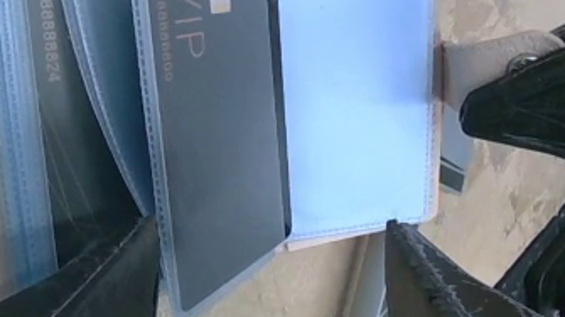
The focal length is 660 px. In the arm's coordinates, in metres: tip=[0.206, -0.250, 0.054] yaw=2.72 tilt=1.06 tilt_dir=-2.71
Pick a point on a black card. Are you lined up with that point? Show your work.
Black card: pixel (220, 105)
Spot straight below the gripper: (212, 220)
Gap right in the picture ≈ 0.003 m
Gap up in the picture ≈ 0.028 m
Picture right, in the arm's axes = (cos(yaw), sin(yaw)) = (cos(2.72), sin(2.72)) = (-0.912, 0.409)
Picture up, in the arm's axes = (-sin(yaw), cos(yaw)) = (-0.409, -0.912)
Move = gap right * picture right + gap up * picture up = 0.003 * (-0.912, 0.409) + 0.028 * (-0.409, -0.912) = (-0.014, -0.024) m
Goal = tip + move = (0.206, -0.250) + (-0.014, -0.024) = (0.192, -0.274) m
Length of the move = sqrt((-0.014)^2 + (-0.024)^2) = 0.028 m
Lined up (within 0.02 m)? 0.028 >= 0.02, so no
